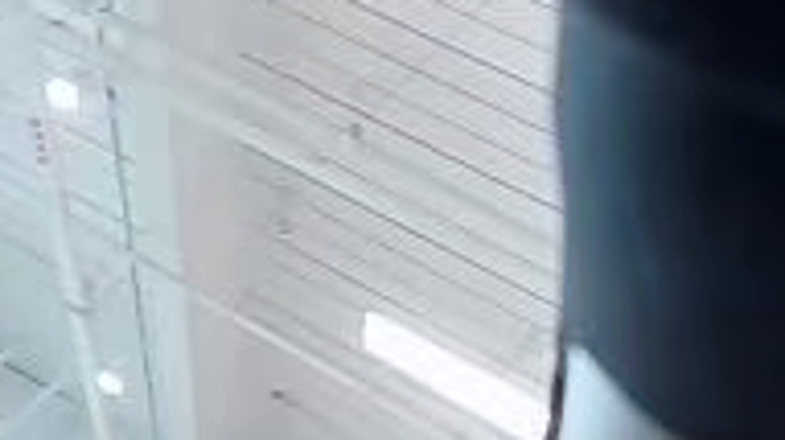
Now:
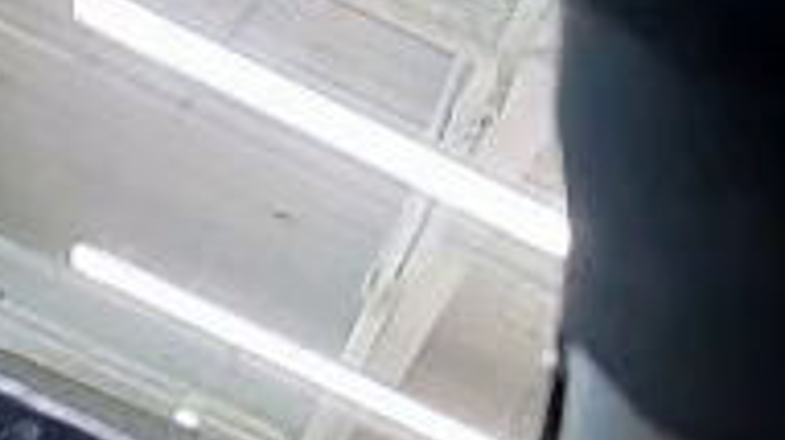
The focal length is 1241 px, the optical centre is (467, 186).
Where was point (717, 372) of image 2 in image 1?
on the gripper
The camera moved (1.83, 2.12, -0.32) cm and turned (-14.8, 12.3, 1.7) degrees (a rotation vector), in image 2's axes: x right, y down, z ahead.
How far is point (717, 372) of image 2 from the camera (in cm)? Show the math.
Match in image 1: it moves with the camera, so can't triangulate
Estimated depth ≈ 6.0 cm
